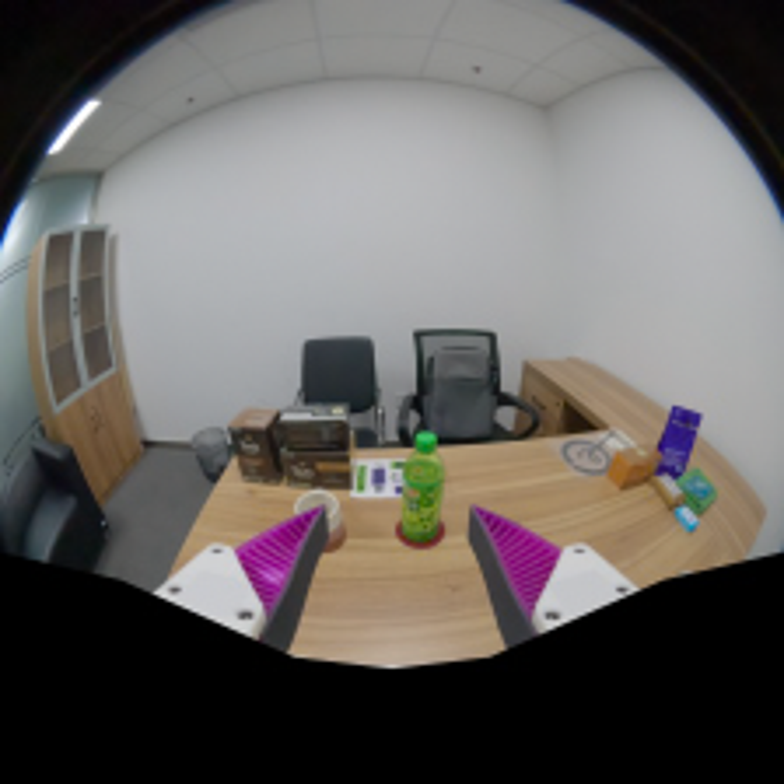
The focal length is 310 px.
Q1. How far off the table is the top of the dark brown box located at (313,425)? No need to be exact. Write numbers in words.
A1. seventeen centimetres

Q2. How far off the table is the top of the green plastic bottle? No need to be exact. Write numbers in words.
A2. twenty centimetres

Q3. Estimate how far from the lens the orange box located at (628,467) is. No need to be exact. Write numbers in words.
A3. fifty-two centimetres

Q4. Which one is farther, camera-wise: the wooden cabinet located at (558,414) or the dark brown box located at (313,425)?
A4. the wooden cabinet

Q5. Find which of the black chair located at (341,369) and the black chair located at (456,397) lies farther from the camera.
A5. the black chair located at (341,369)

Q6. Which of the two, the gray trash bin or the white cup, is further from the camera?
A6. the gray trash bin

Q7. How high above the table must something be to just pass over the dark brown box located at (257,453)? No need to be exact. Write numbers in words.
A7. fifteen centimetres

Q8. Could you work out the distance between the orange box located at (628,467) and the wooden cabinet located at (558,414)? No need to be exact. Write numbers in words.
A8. sixty-eight centimetres

